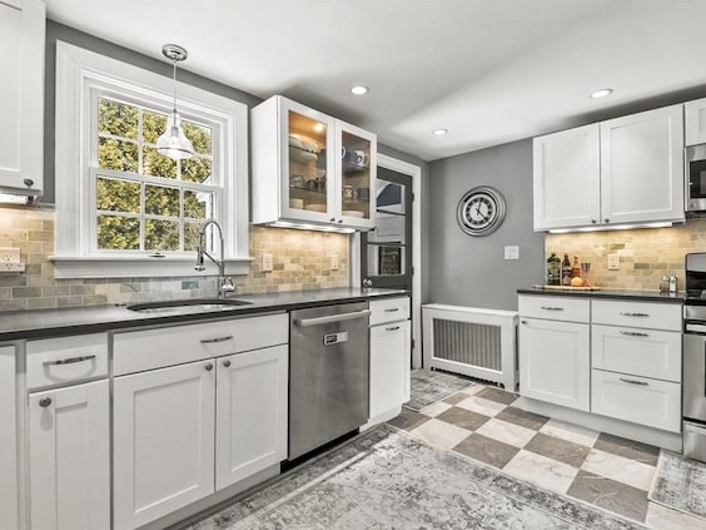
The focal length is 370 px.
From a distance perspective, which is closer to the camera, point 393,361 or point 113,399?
point 113,399

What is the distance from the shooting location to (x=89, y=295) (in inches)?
75.7

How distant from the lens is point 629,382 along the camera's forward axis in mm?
2437

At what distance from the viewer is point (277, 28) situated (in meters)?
1.90

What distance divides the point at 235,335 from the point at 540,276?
290 cm

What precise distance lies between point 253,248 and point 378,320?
1.02 metres

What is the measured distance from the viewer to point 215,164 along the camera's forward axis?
98.9 inches

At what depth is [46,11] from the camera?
1.79 meters

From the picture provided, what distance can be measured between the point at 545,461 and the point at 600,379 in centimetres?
79

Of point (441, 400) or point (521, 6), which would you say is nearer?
point (521, 6)

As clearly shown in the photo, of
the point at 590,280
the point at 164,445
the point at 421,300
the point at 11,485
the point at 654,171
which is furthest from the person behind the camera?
the point at 421,300

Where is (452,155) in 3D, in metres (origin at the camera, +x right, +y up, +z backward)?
(1.13, 1.23, -4.14)

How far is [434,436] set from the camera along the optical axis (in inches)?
99.5

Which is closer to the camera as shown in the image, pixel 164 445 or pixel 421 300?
pixel 164 445

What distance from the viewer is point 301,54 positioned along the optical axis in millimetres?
2131

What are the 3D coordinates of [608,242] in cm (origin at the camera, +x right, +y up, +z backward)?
(216, 19, -305)

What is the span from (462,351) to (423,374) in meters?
0.48

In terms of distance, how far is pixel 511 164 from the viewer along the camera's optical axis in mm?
3668

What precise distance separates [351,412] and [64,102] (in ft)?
7.62

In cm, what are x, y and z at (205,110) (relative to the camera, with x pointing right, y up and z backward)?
(-95, 100, -240)

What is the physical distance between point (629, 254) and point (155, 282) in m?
3.48

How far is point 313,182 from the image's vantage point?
2687 millimetres

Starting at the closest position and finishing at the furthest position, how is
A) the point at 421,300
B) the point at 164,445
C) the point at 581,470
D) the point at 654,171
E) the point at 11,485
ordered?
the point at 11,485 < the point at 164,445 < the point at 581,470 < the point at 654,171 < the point at 421,300
